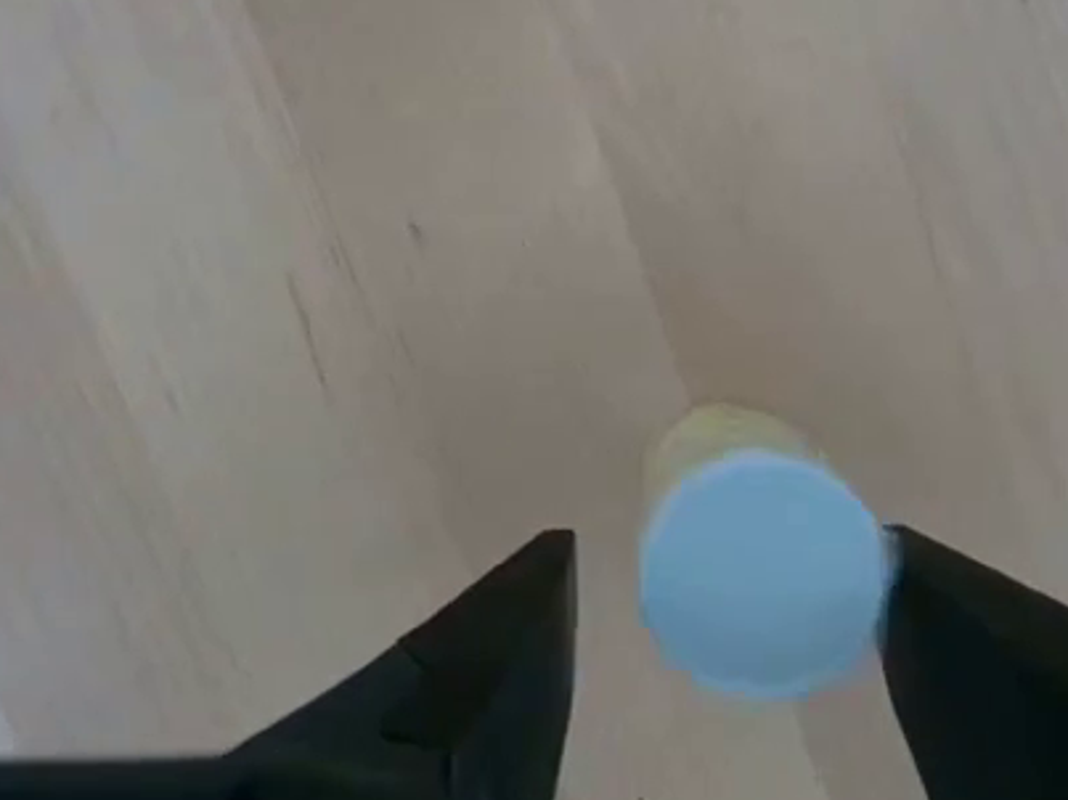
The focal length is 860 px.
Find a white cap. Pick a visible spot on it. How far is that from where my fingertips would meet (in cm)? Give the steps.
Where the fingertips would meet: pixel (732, 558), depth ~ 10.9 cm
White cap: pixel (764, 549), depth ~ 8.5 cm
Forward = object depth - fingertip depth = 8.5 - 10.9 = -2.4 cm
Right of the fingertips ~ 0.1 cm
Down from the fingertips ~ -0.5 cm
Total distance = sqrt(forward**2 + right**2 + down**2) = sqrt((-2.4)**2 + 0.1**2 + (-0.5)**2) = 2.5 cm
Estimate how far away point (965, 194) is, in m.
0.141
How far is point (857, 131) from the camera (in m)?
0.140
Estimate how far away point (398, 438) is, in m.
0.150
